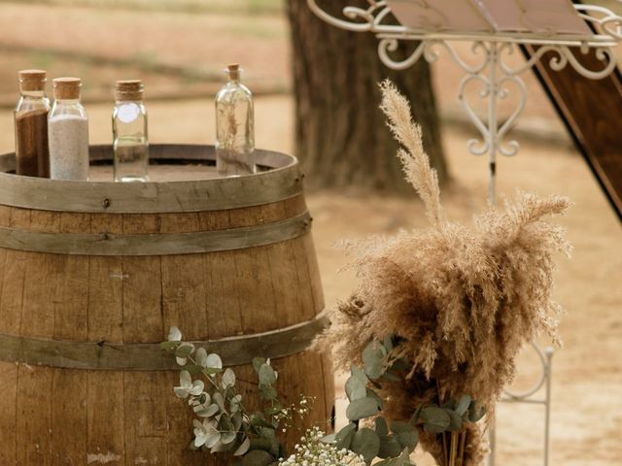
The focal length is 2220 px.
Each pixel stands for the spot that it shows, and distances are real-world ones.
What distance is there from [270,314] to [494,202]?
818mm

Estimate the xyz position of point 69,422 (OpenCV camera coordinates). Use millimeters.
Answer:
(-565, 445, 5206)

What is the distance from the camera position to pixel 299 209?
570 cm

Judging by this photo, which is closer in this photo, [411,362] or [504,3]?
[411,362]

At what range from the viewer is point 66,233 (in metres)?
5.19

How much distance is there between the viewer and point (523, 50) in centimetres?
735

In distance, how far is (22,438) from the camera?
5.32 meters

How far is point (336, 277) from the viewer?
1265cm

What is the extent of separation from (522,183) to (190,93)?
757 cm

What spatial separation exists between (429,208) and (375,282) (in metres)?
0.25

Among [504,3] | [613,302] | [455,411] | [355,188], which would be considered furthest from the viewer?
[355,188]

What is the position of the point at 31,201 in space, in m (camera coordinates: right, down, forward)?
(-0.66, -0.07, 5.25)

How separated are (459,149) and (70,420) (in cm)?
1478

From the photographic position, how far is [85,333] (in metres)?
5.19

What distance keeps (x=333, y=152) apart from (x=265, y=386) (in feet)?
32.5

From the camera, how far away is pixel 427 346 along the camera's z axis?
4.95m

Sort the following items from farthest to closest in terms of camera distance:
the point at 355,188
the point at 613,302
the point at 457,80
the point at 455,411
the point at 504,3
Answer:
1. the point at 457,80
2. the point at 355,188
3. the point at 613,302
4. the point at 504,3
5. the point at 455,411

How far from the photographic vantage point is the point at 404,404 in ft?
17.3

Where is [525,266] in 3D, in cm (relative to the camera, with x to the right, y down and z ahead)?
(47, 7, 492)

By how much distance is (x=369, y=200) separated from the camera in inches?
585

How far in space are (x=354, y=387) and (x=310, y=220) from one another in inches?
30.9

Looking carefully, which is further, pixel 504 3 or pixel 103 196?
pixel 504 3

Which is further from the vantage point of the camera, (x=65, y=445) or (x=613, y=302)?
(x=613, y=302)
